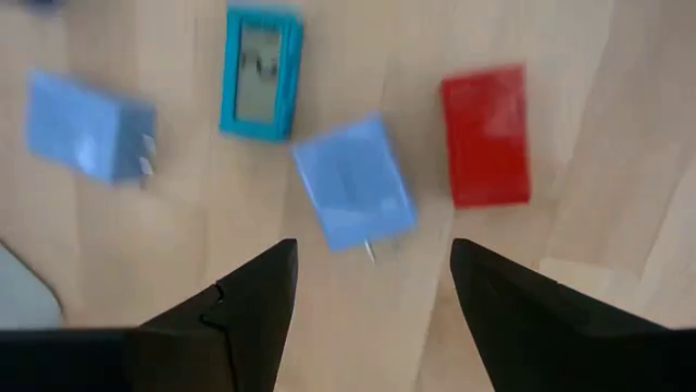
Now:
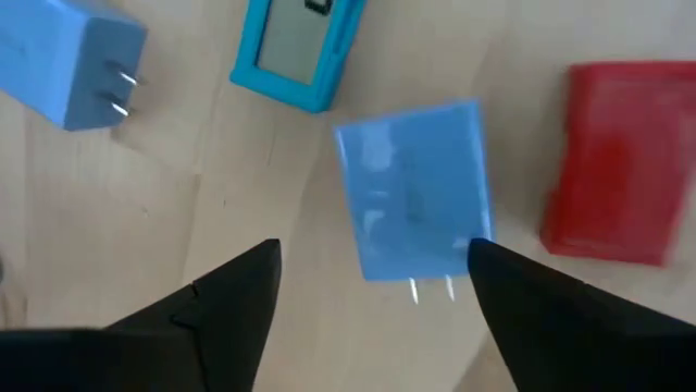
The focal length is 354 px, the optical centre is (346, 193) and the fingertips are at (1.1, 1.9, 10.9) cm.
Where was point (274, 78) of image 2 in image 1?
[248, 125]
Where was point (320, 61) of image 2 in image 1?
[276, 105]
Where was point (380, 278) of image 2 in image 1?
[342, 248]
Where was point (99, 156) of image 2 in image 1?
[133, 205]
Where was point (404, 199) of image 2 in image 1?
[344, 189]
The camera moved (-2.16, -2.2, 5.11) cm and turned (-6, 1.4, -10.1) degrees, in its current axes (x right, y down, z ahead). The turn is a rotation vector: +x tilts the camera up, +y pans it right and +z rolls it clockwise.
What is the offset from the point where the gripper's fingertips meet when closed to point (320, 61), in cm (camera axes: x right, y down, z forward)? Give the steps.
In image 1: (276, 105)
Lens distortion: small
Without the rotation = (276, 105) rotated by (6, -1.4, 10.1) degrees = (285, 52)
Disparity in x = 285 − 320 = -35 px
Pixels from centre = 285 − 346 = -61 px
Depth = (focal length × move right − pixels from centre × move ahead) / disparity = (354 × (-2.16) − (-61) × 5.11) / (-35) = (-764.64 − (-311.71)) / (-35) = -452.93 / (-35) = 12.9 cm
Right of the camera = (x − centre x) × depth / focal length = (320 − 346) × 12.9 / 354 = -0.9 cm
Down from the camera = (y − centre y) × depth / focal length = (61 − 193) × 12.9 / 354 = -4.8 cm
Offset = (right, down, depth) − fingertips = (-0.9, -4.8, 12.9) − (1.1, 1.9, 10.9) = (-2.0, -6.7, 2.0) cm
Between the fingers? no
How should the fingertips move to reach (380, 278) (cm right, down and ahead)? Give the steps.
In image 1: (342, 248)
Lens distortion: small
Without the rotation = (342, 248) rotated by (6, -1.4, 10.1) degrees = (327, 208)
Disparity in y = 208 − 278 = -70 px
Pixels from centre = 208 − 193 = 15 px
Depth = (focal length × move down − pixels from centre × move ahead) / disparity = (354 × (-2.2) − 15 × 5.11) / (-70) = (-778.8 − 76.65) / (-70) = -855.45 / (-70) = 12.2 cm
Right of the camera = (x − centre x) × depth / focal length = (380 − 346) × 12.2 / 354 = 1.2 cm
Down from the camera = (y − centre y) × depth / focal length = (278 − 193) × 12.2 / 354 = 2.9 cm
Offset = (right, down, depth) − fingertips = (1.2, 2.9, 12.2) − (1.1, 1.9, 10.9) = (0.1, 1.0, 1.3) cm
Between the fingers? maybe
